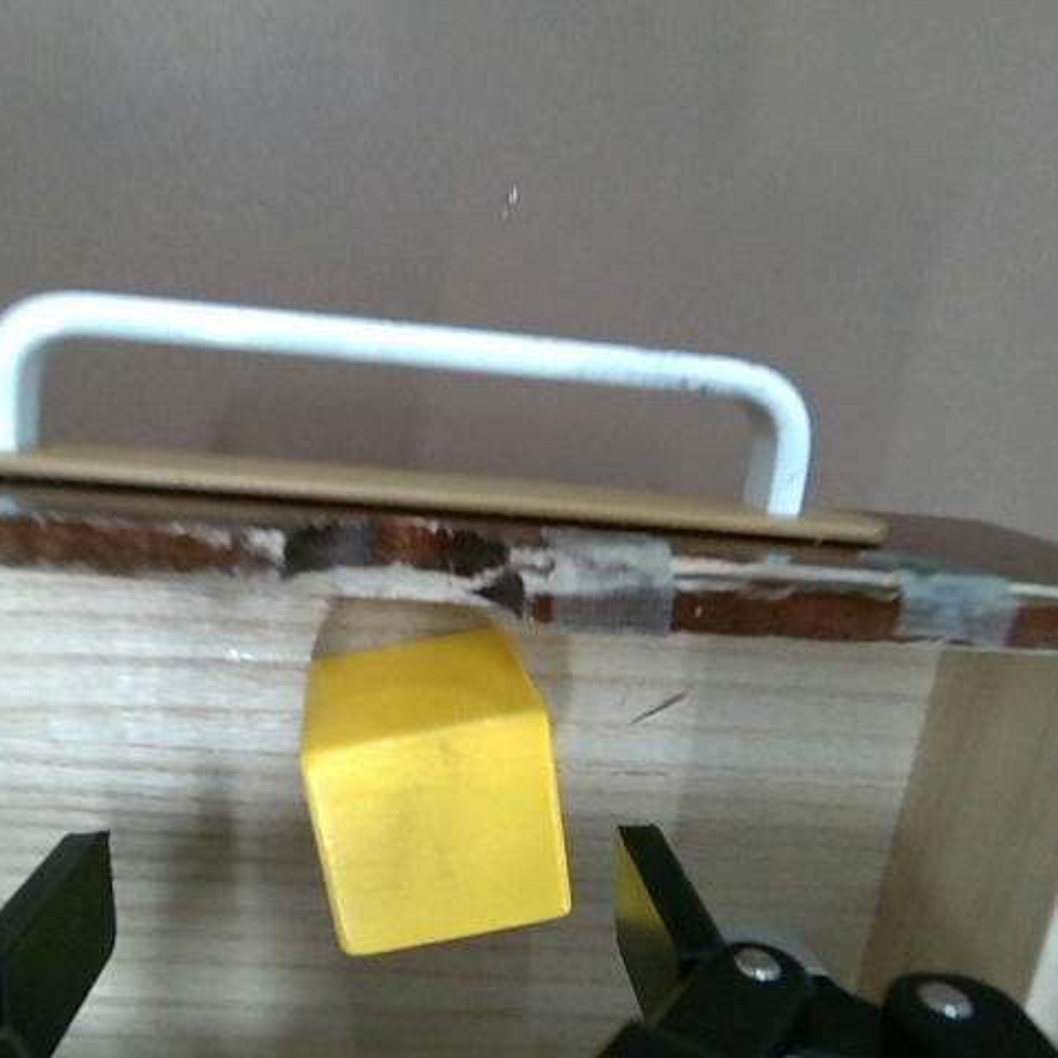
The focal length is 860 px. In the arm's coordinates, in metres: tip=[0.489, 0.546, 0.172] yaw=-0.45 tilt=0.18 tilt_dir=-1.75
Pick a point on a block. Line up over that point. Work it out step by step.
Block: at (437, 787)
Spot straight below the gripper: (365, 834)
Gap right in the picture: about 0.014 m
Gap up in the picture: about 0.010 m
Picture right, in the arm's axes = (cos(yaw), sin(yaw)) = (cos(-0.45), sin(-0.45)) = (0.900, -0.435)
Picture up, in the arm's axes = (-sin(yaw), cos(yaw)) = (0.435, 0.900)
Move = gap right * picture right + gap up * picture up = 0.014 * (0.900, -0.435) + 0.010 * (0.435, 0.900) = (0.017, 0.003) m
Target = tip + move = (0.489, 0.546) + (0.017, 0.003) = (0.506, 0.549) m
Distance to move = sqrt(0.017^2 + 0.003^2) = 0.017 m
Lined up before the move (within 0.02 m)? 0.017 < 0.02, so yes
